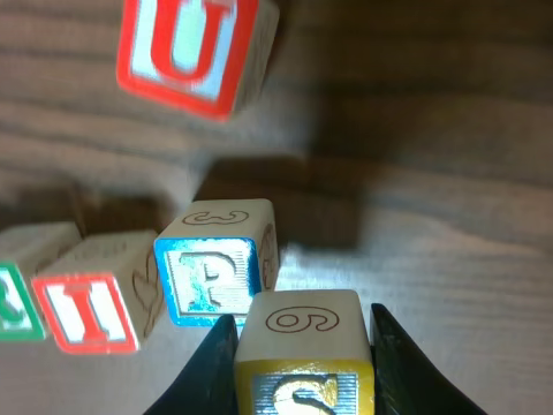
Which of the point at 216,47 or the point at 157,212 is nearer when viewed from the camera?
the point at 216,47

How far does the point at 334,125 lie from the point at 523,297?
0.091 metres

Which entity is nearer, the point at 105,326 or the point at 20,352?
the point at 105,326

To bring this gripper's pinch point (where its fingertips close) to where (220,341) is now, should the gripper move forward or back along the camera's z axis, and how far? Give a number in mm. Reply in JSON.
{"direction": "back", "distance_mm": 17}

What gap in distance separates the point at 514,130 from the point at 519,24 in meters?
0.029

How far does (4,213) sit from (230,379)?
0.125 meters

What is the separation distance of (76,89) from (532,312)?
17.6 cm

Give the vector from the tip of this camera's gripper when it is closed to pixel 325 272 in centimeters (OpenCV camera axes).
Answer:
(1.4, -1.1, 4.2)

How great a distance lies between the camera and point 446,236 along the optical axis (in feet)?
0.407

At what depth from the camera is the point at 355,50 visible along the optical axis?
0.109 m

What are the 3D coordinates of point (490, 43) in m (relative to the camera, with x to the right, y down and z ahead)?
(0.060, -0.046, 0.102)

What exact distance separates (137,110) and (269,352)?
0.297ft

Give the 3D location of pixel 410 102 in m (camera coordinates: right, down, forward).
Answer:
(0.041, -0.032, 0.111)

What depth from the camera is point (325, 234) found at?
13.1 centimetres

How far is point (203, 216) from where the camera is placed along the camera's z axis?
0.387 feet

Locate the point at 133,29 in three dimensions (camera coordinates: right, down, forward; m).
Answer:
(-0.033, -0.041, 0.087)

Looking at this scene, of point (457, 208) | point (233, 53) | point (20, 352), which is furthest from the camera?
point (20, 352)

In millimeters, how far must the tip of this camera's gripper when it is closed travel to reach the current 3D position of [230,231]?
34

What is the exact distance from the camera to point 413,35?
10.5 cm

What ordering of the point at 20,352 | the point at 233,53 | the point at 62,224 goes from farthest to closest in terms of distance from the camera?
the point at 20,352
the point at 62,224
the point at 233,53

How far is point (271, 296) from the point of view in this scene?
0.098 meters

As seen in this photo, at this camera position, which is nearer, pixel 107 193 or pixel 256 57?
pixel 256 57

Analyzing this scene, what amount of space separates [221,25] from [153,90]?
2.3cm

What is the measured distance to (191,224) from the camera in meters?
0.112

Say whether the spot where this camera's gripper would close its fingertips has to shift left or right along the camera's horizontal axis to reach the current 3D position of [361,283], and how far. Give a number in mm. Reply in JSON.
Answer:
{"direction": "right", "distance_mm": 27}

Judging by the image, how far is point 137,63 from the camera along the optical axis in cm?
9.0

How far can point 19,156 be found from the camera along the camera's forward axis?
0.139m
